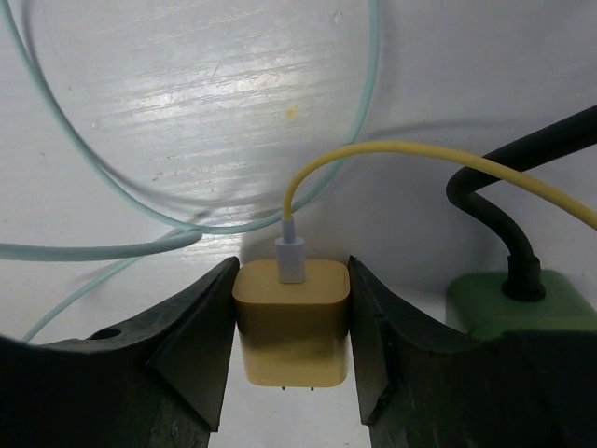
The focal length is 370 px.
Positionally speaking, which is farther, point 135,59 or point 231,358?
point 231,358

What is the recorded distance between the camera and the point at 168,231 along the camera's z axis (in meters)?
0.154

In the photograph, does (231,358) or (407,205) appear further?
(231,358)

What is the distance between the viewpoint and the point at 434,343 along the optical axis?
6.9cm

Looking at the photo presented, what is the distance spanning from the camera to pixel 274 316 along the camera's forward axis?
0.126m

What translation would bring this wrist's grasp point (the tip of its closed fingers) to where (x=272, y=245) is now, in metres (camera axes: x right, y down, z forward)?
(-0.008, -0.009, 0.001)

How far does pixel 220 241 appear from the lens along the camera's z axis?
153mm

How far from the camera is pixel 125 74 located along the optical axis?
13.2cm

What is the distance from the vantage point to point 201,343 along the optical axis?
9.5 cm

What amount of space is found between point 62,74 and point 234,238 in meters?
0.089

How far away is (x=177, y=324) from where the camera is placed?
0.274 ft

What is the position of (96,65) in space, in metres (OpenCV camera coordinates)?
(-0.076, -0.057, 0.132)

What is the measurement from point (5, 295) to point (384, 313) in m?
0.192

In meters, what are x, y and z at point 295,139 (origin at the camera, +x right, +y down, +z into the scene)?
(-0.004, -0.030, 0.133)

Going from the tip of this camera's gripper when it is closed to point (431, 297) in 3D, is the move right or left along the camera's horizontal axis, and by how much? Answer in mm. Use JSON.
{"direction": "right", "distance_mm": 57}

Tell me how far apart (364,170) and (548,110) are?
63mm

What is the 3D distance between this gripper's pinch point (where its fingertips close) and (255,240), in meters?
0.019

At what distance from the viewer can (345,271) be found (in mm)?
138

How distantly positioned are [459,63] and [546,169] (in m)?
0.048

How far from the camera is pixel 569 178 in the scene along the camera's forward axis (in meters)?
0.126

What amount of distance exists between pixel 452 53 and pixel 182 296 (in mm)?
111

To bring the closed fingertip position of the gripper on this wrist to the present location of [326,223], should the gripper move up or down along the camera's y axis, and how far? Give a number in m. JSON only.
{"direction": "up", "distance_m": 0.018}

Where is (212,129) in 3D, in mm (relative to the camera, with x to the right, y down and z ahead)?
(-35, -34, 135)

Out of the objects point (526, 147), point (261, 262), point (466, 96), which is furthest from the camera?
point (261, 262)

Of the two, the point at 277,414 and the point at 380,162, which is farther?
the point at 277,414

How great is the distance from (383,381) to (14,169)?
16.8 centimetres

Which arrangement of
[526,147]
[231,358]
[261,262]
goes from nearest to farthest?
[526,147], [261,262], [231,358]
